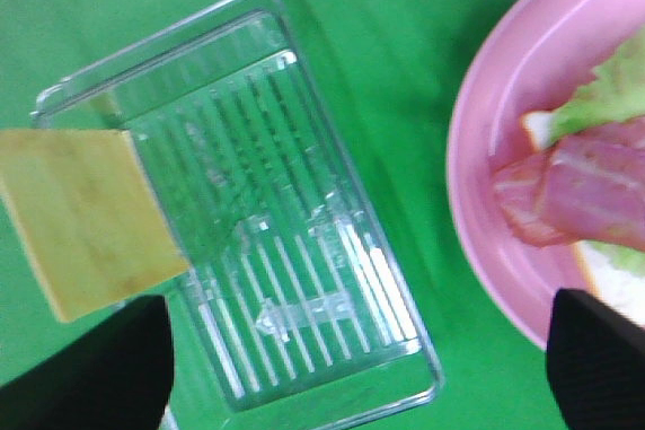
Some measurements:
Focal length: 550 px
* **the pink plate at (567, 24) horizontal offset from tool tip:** 10.0 centimeters right
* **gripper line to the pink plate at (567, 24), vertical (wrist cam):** 5.0 centimeters up
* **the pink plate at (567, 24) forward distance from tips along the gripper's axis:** 16.7 centimeters
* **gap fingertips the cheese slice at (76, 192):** 20.1 centimeters
